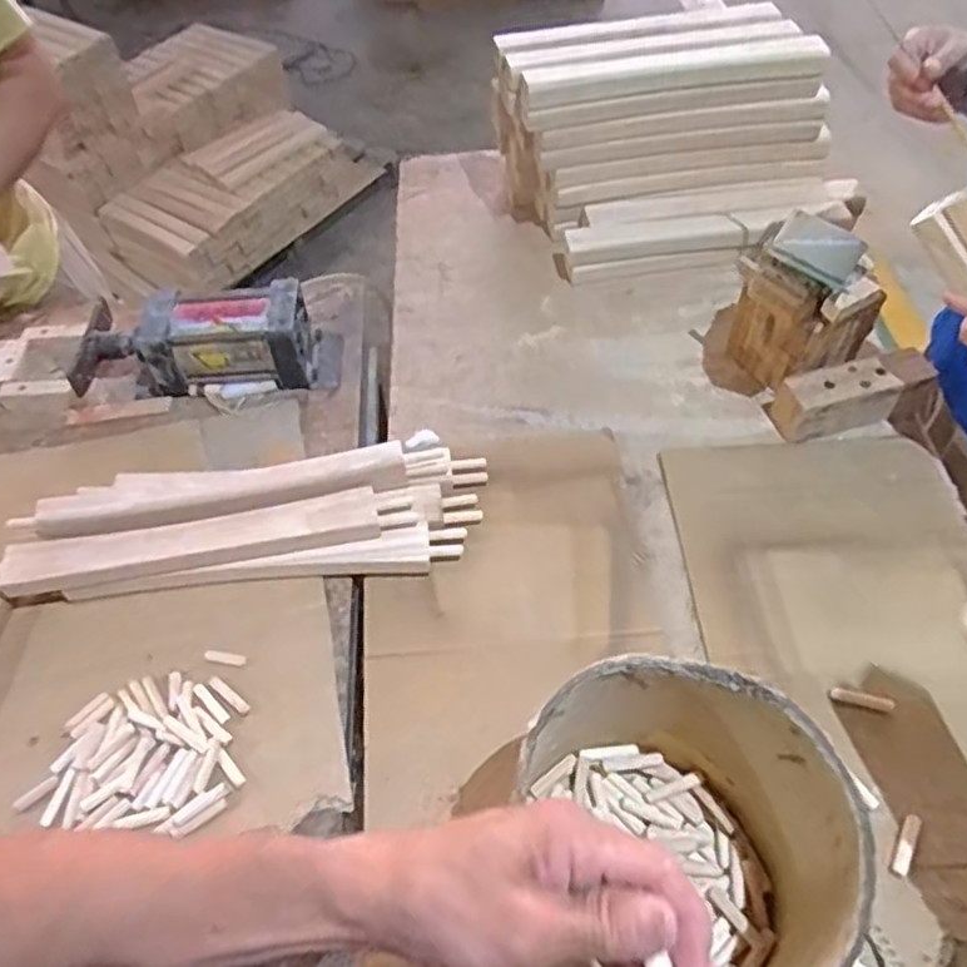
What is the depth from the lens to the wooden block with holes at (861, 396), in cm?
86.1
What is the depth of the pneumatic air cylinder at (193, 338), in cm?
97.0
